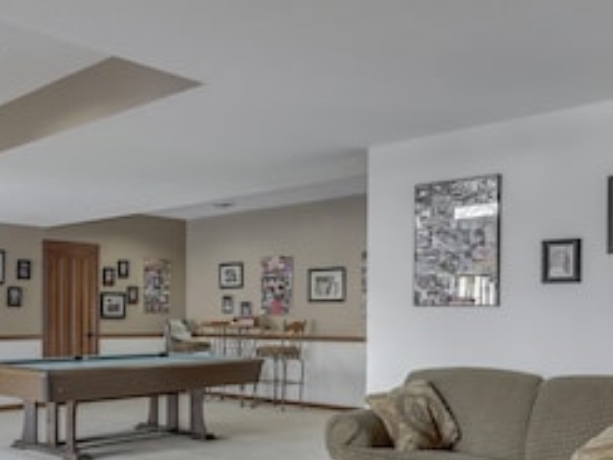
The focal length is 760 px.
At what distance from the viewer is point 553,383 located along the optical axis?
4.10 meters

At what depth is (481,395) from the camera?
13.8 ft

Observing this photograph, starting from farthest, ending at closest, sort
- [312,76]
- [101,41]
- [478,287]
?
[478,287]
[312,76]
[101,41]

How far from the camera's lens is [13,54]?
390 cm

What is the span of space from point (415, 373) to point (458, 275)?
68cm

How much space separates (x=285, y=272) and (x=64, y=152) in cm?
479

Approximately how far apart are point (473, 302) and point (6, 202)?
179 inches

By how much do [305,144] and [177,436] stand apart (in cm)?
290

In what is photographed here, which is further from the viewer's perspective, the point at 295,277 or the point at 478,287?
the point at 295,277

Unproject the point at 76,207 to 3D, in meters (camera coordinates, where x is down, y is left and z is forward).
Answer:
(-0.25, 2.37, 7.60)

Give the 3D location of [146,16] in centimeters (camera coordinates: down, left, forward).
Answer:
(-81, 62, 295)

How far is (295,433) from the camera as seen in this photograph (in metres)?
6.97

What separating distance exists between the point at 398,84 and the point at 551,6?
0.98m

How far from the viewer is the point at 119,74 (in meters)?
4.24

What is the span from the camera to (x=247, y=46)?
11.0ft

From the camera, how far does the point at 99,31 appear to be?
307cm

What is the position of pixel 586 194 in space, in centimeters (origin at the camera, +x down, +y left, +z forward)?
(-16, -141, 448)

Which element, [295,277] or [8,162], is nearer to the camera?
[8,162]

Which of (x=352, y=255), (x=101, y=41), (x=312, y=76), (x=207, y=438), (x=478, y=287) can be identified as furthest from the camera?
(x=352, y=255)

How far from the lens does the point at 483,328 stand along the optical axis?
15.5 ft

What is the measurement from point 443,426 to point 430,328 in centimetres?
89

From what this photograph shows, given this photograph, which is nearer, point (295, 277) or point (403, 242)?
point (403, 242)

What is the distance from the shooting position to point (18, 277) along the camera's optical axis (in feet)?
28.2
